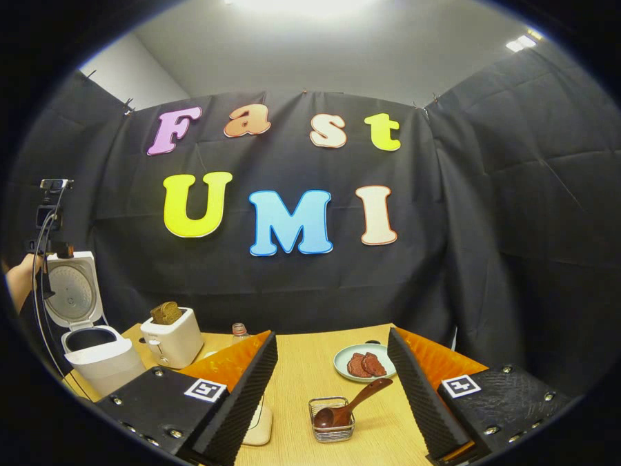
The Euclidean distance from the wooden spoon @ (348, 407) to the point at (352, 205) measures 84.8 centimetres.
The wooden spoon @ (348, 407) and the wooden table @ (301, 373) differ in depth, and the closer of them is the wooden spoon.
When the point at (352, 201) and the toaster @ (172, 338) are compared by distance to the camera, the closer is the toaster @ (172, 338).
